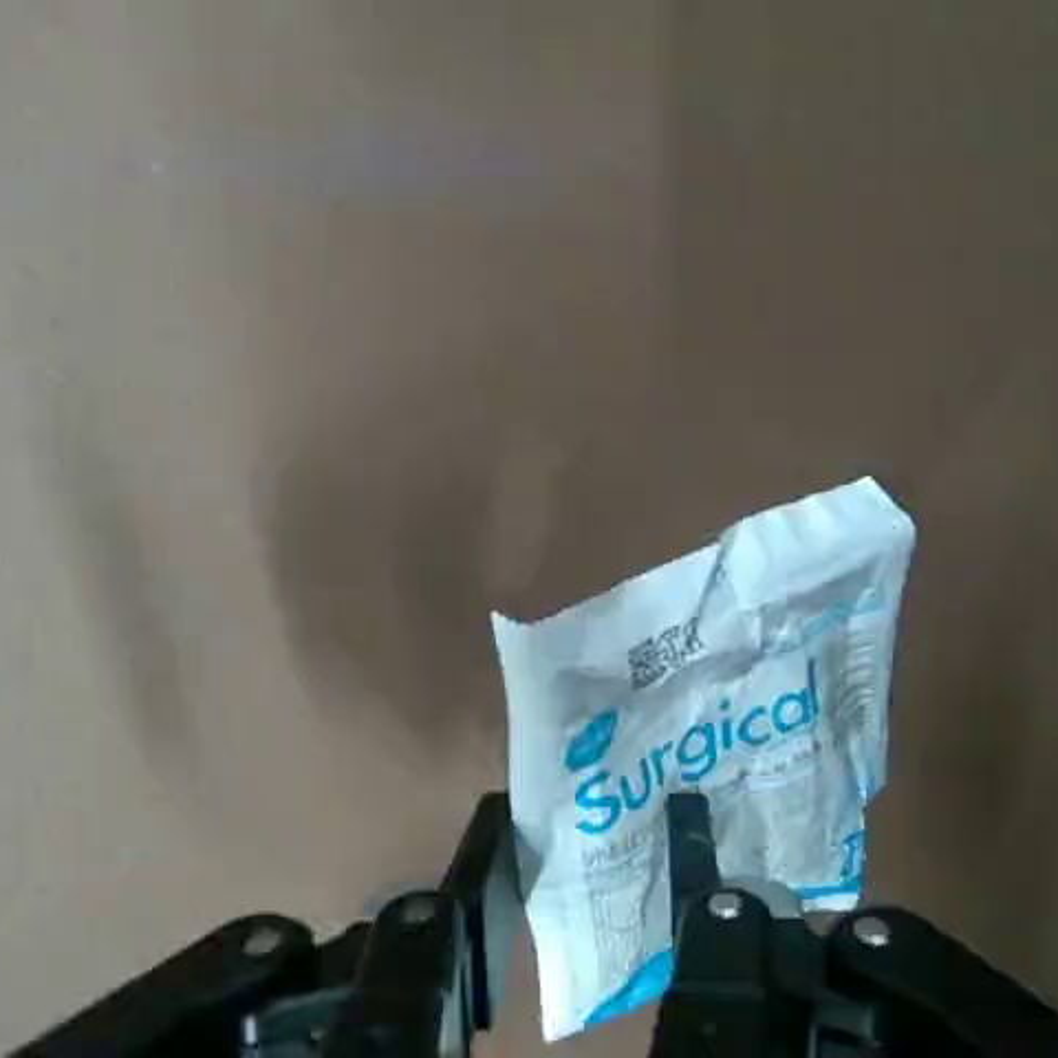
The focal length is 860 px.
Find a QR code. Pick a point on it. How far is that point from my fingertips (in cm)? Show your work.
Where the fingertips would meet: at (601, 831), depth ≈ 15.6 cm
QR code: at (657, 655), depth ≈ 13.6 cm
Ahead = object depth - fingertip depth = 13.6 - 15.6 = -2.0 cm
Right of the fingertips ≈ 1.0 cm
Down from the fingertips ≈ -3.5 cm
Straight-line distance = sqrt(ahead^2 + right^2 + down^2) = sqrt((-2.0)^2 + 1.0^2 + (-3.5)^2) = 4.2 cm
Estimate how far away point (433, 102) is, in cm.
11.8
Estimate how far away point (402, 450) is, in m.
0.135
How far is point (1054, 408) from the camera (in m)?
0.216
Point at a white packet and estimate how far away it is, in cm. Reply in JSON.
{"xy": [726, 673], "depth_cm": 14.4}
